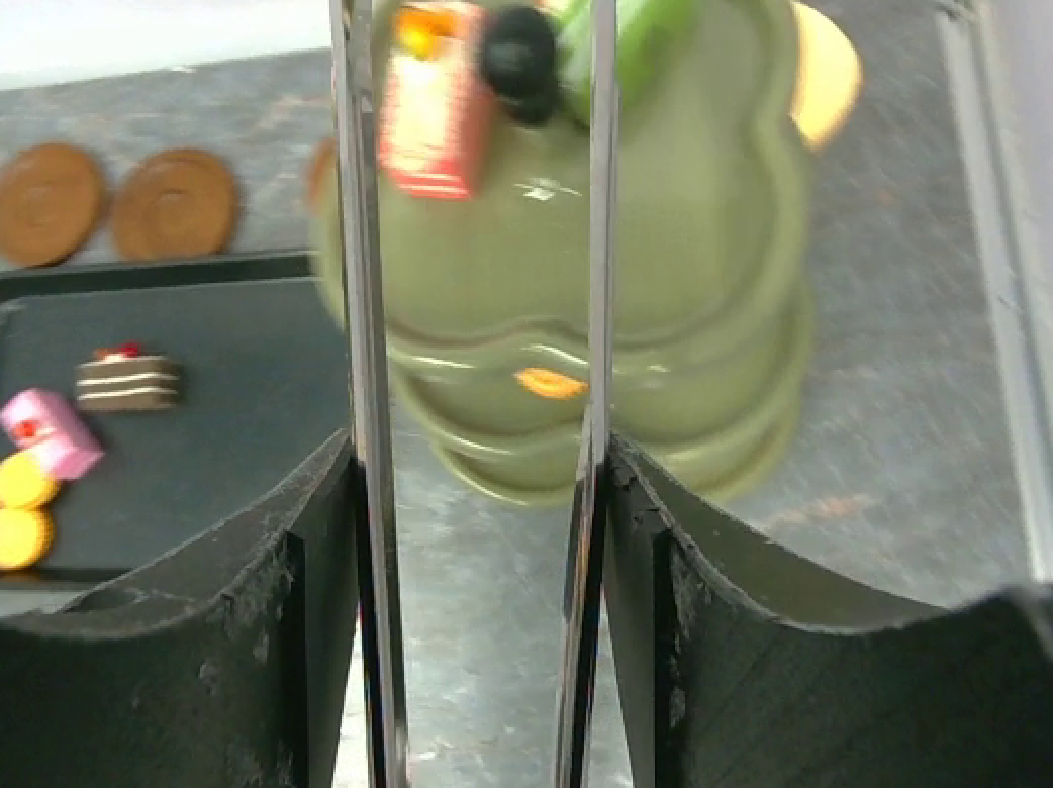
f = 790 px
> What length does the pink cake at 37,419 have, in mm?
74 mm
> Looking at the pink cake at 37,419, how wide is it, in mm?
40 mm
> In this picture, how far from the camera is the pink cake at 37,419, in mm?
567 mm
